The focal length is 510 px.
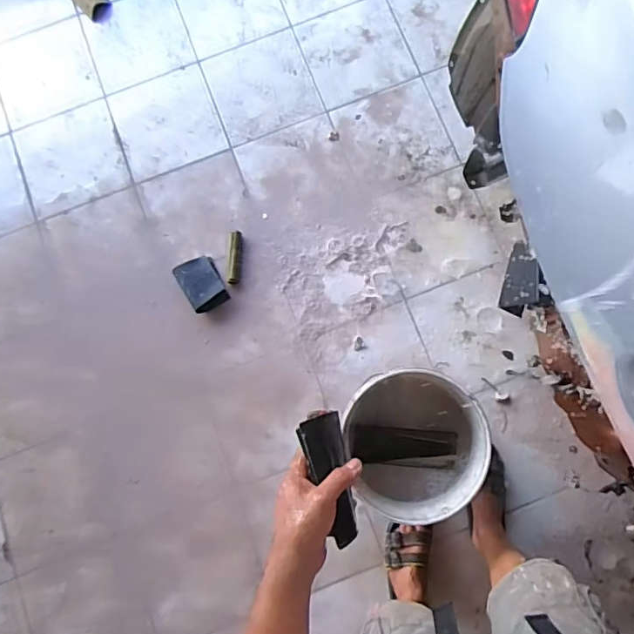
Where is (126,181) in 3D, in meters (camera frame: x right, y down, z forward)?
(-0.552, -0.400, 1.531)

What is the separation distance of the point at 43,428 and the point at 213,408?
18.44 inches

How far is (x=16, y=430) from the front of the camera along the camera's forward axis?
1459mm

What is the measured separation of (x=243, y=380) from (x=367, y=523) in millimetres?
490

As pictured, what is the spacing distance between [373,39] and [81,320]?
115.9cm

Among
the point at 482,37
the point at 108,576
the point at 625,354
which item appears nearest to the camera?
the point at 625,354

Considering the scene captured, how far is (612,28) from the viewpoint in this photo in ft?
1.410

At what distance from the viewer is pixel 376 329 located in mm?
1377

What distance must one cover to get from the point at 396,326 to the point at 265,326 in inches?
14.03

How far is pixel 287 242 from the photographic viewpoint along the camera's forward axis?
1429mm

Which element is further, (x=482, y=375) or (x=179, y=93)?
(x=179, y=93)

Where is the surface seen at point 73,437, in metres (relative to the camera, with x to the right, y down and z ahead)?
(-0.644, 0.320, 1.439)

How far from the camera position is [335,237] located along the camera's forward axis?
1.420m

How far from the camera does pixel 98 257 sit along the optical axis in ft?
4.802

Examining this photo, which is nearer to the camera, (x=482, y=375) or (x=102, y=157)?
(x=482, y=375)

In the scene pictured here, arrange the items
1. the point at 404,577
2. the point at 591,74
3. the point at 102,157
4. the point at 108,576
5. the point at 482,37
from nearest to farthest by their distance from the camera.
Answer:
the point at 591,74, the point at 482,37, the point at 404,577, the point at 108,576, the point at 102,157

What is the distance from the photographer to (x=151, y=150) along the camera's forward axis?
152.2cm

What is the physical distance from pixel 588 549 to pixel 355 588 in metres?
0.583

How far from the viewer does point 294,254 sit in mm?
1424

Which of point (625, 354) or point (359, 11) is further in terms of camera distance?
point (359, 11)

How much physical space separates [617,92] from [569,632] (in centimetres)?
64.4

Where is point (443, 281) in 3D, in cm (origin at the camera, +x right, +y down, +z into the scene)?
(34.7, -9.7, 135.9)

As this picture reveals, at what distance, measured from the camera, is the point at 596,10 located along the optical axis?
17.41 inches
